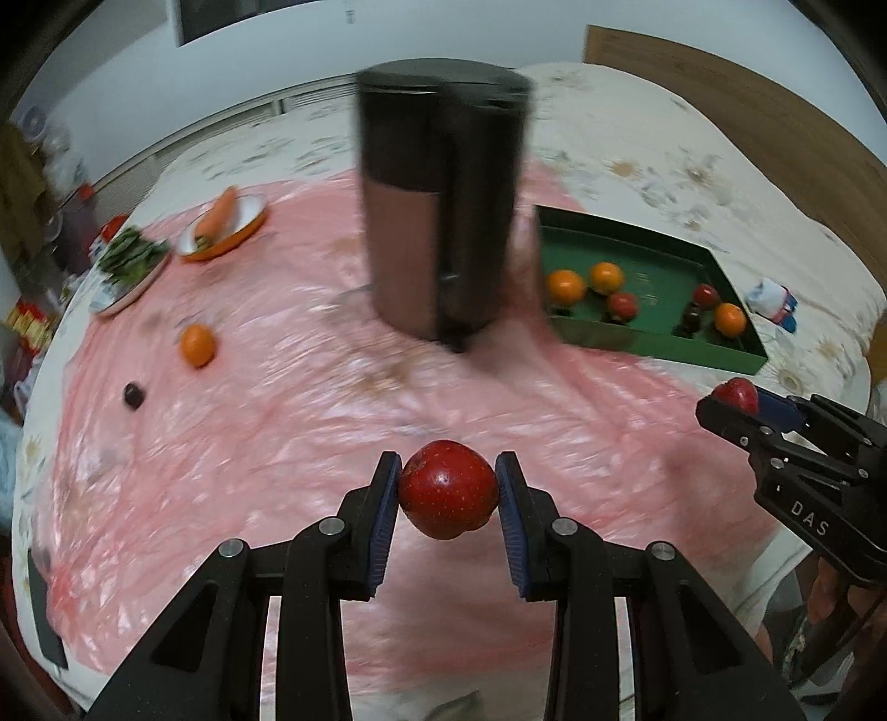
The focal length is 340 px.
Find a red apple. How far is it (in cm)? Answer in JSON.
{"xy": [448, 488], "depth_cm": 9.7}
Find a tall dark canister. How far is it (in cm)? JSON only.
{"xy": [443, 194], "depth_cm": 19.5}
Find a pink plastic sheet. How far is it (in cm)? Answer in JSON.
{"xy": [249, 443], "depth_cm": 23.3}
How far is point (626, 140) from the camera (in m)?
0.568
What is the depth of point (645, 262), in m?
0.394
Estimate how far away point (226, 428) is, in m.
0.242
